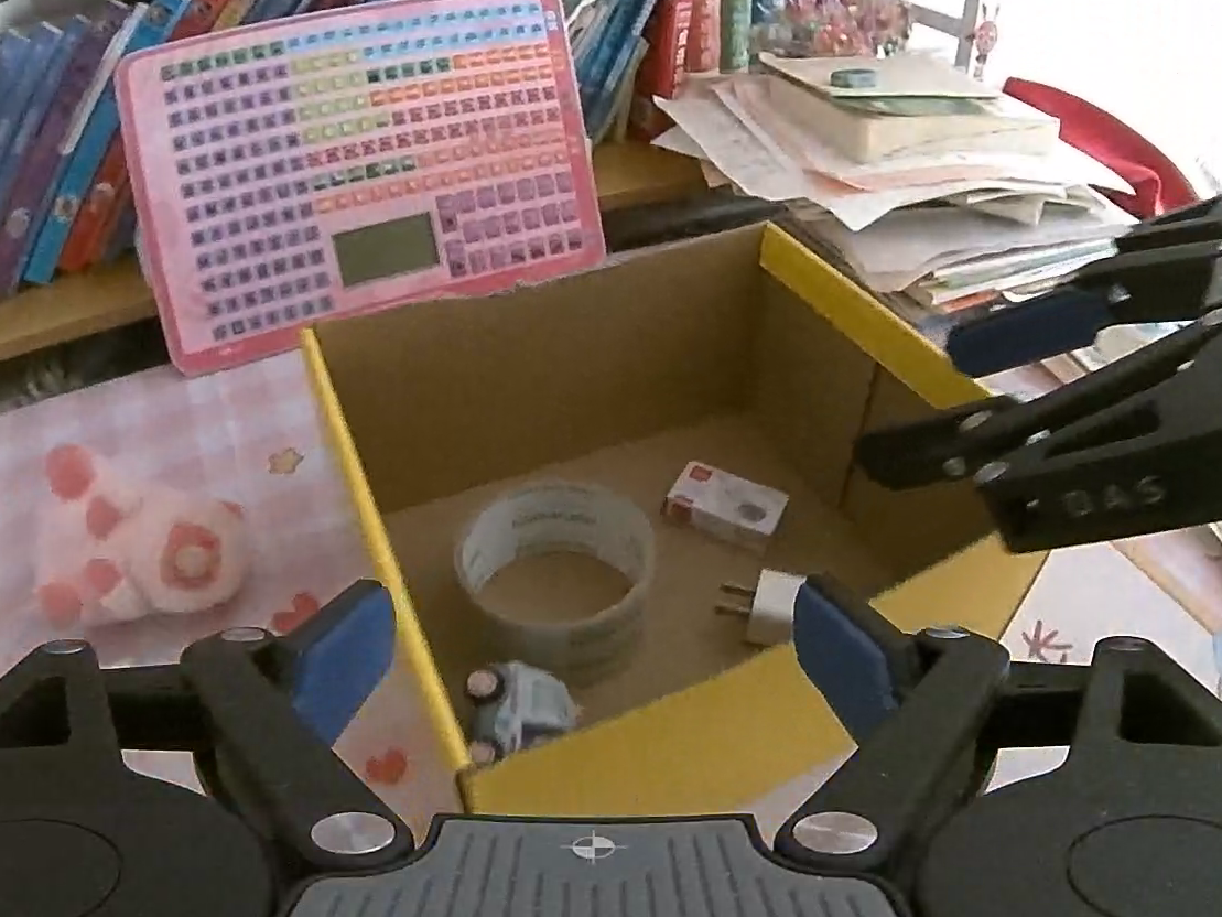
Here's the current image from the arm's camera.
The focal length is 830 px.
Which side of the image centre is crowded by the pink plush toy, left or right?
A: left
B: right
A
If someone behind the camera can't find the pink plush toy, should I say check to the left or right of the tape roll?
A: right
B: left
B
If a gradient fades the image to black at its bottom edge, which of the pink plush toy or the toy car would be dimmed more?
A: the toy car
B: the pink plush toy
A
To push the pink keyboard board at pixel x=365, y=174 off the nearer of the photo's left and right edges, which side of it do I poke, left or right?
A: left
B: right
B
Which sideways nudge to the white plug adapter is the risky one with the tape roll nearby, right or left from the camera's view?
A: right
B: left
B
Looking at a see-through print of this image from behind, is the white plug adapter to the left or right of the toy car?
A: left
B: right
A
